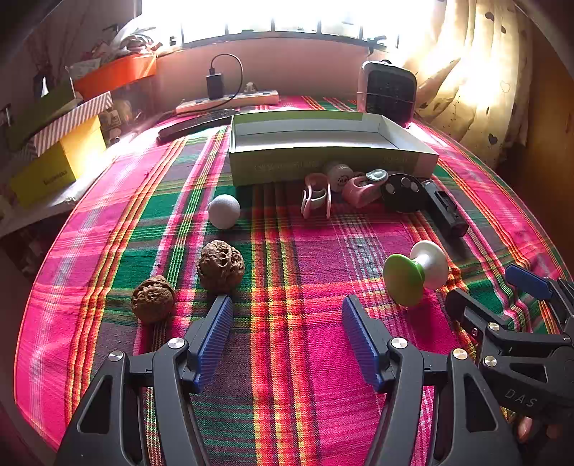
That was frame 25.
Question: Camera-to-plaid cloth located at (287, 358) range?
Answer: 104 mm.

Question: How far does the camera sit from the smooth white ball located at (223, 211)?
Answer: 153 mm.

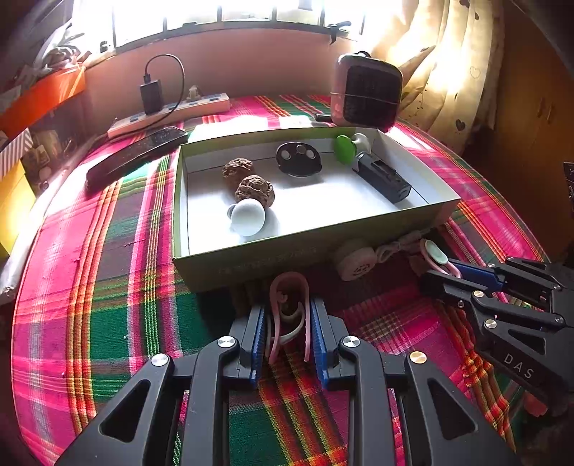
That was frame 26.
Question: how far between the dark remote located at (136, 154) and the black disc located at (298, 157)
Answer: 213 mm.

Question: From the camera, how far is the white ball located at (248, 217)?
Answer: 144 mm.

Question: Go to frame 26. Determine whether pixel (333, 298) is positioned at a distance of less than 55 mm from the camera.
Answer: No.

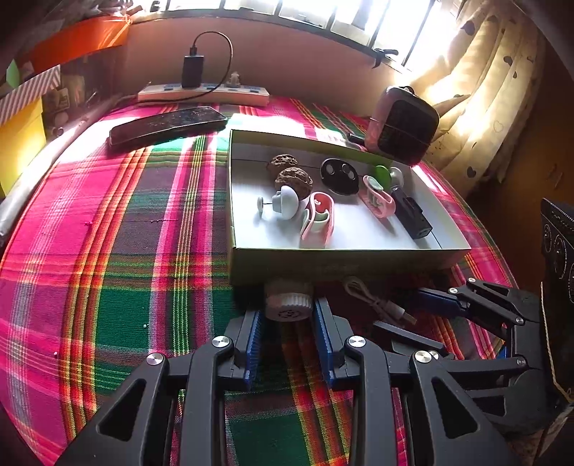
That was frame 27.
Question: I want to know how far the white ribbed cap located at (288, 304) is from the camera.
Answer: 106 mm.

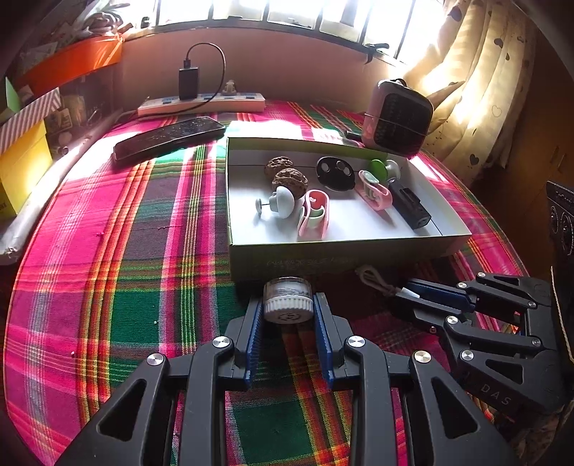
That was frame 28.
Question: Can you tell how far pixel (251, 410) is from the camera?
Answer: 92 mm.

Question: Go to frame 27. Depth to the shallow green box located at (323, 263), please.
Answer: 124 mm.

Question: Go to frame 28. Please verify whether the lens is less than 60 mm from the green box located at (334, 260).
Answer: No.

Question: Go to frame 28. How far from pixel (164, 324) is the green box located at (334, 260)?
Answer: 114 mm.

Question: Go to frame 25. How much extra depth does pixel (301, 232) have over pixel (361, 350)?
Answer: 82 mm.

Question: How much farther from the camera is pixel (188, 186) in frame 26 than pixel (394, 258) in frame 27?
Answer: 54 mm.

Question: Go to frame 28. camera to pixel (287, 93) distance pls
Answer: 486 mm.

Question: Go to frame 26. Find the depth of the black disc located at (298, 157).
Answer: 204 mm.

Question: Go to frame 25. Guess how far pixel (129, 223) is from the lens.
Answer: 173 mm.

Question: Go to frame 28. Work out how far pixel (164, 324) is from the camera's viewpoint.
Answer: 113 mm.

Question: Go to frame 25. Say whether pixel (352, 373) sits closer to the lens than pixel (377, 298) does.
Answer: Yes.

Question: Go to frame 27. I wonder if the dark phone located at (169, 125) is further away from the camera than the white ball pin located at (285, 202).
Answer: Yes.

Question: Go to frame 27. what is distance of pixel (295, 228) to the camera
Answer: 170 mm.

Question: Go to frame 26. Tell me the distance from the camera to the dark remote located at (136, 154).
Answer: 225 mm.

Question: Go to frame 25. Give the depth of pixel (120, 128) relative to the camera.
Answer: 399 mm.

